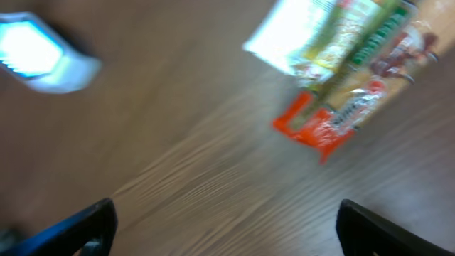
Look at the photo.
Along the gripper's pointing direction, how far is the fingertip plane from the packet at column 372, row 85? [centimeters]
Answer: approximately 19.0 cm
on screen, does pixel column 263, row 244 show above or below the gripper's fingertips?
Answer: below
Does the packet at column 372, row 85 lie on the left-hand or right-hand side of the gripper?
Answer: right
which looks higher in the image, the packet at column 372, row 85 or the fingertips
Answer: the packet at column 372, row 85
